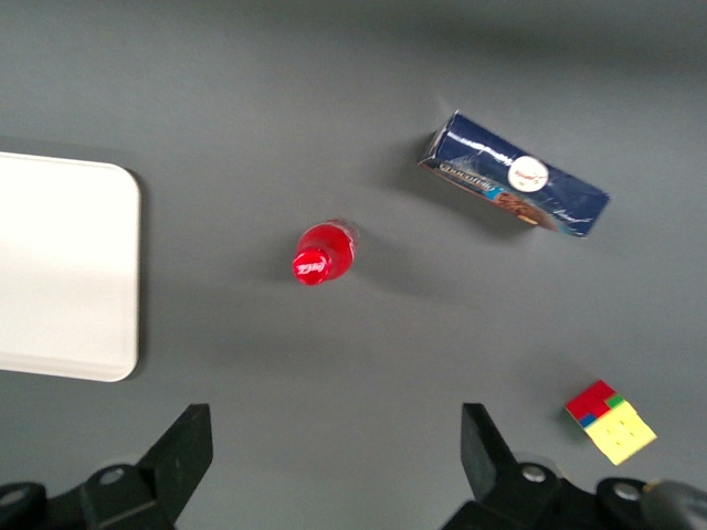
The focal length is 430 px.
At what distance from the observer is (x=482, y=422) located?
11.8cm

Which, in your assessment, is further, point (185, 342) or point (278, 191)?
point (185, 342)

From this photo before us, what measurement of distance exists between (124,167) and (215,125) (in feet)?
0.397

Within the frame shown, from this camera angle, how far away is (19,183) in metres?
0.499

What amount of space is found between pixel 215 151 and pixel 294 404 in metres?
0.321

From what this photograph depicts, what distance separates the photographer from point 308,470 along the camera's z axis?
1.810ft

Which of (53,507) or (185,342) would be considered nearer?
(53,507)

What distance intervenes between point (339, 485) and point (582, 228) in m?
0.431

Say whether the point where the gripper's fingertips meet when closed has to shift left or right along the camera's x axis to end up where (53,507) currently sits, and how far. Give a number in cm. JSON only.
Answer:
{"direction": "left", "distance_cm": 6.1}

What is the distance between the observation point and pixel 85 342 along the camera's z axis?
0.531 m

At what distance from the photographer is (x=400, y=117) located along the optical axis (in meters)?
0.473

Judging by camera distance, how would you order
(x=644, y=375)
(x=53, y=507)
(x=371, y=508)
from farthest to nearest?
1. (x=371, y=508)
2. (x=644, y=375)
3. (x=53, y=507)

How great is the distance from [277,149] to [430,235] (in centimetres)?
20.1

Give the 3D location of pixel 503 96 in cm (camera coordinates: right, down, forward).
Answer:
(15.9, -18.6, 46.5)

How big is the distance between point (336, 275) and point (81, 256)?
1.140 feet

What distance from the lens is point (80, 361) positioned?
535mm

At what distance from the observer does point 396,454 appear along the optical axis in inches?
21.39

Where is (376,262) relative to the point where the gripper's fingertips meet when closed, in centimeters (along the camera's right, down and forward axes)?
(3.0, -5.7, 34.7)

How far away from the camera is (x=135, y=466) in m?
0.106

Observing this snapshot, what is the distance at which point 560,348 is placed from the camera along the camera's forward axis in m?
0.512

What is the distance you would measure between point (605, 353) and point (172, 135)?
573 mm

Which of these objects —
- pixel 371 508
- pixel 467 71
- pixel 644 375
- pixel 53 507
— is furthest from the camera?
pixel 371 508

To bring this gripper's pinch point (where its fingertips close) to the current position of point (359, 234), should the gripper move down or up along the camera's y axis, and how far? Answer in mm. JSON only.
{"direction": "up", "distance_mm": 89}

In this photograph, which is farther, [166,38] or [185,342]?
[185,342]

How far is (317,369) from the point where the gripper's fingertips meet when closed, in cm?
38.2

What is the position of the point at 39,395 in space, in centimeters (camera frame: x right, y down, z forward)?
(-41.5, 17.0, 54.7)

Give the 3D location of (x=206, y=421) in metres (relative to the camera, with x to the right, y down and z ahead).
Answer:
(-0.050, 0.051, 0.138)
